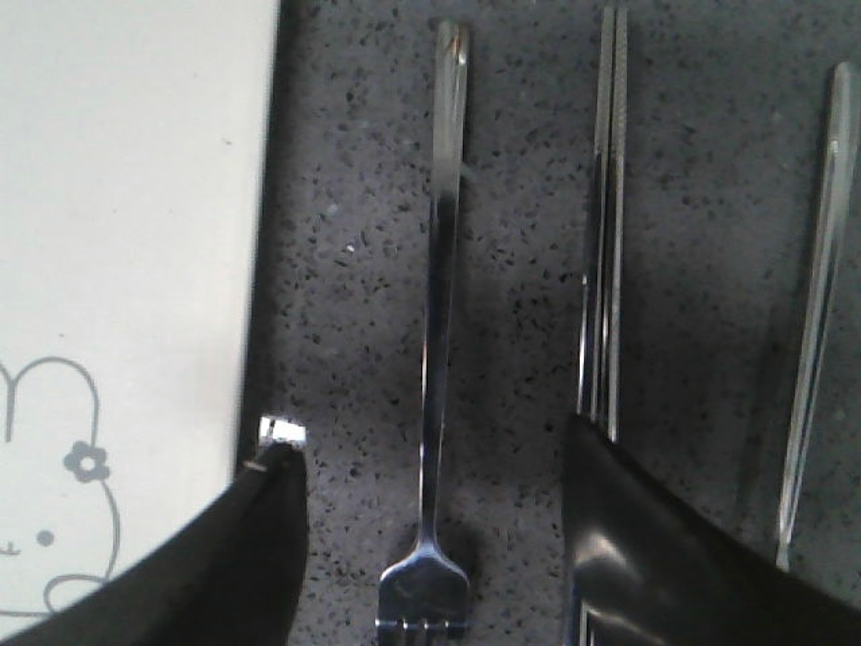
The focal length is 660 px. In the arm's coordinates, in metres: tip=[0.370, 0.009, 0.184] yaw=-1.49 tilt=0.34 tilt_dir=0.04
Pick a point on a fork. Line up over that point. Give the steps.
Fork: pixel (423, 608)
Where the gripper would land: (436, 418)
Error right in the image: about -0.005 m
Error up in the image: about -0.052 m
Image right, in the arm's axes = (cos(yaw), sin(yaw)) = (cos(-1.49), sin(-1.49)) = (0.081, -0.997)
Image up, in the arm's axes = (-sin(yaw), cos(yaw)) = (0.997, 0.081)
Move = error right * image right + error up * image up = -0.005 * (0.081, -0.997) + (-0.052) * (0.997, 0.081) = (-0.052, 0.001) m
Target = tip + move = (0.370, 0.009) + (-0.052, 0.001) = (0.318, 0.010) m
Length of the move = sqrt((-0.052)^2 + 0.001^2) = 0.052 m
Lined up before the move (within 0.02 m)? 0.052 >= 0.02, so no
